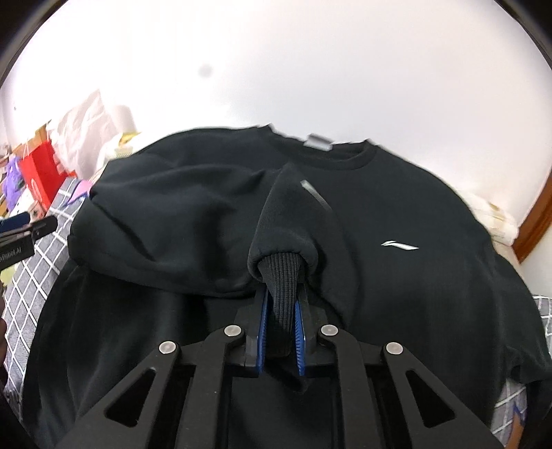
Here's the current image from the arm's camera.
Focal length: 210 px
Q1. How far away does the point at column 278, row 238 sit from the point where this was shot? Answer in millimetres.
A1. 115 mm

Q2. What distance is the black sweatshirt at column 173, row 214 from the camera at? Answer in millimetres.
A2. 168 mm

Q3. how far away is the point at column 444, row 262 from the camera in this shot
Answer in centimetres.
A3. 18.7 cm

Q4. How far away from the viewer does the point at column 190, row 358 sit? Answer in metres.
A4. 0.063 m

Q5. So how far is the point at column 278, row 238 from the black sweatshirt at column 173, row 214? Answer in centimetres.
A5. 10.8 cm

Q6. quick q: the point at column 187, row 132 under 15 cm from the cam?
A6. no

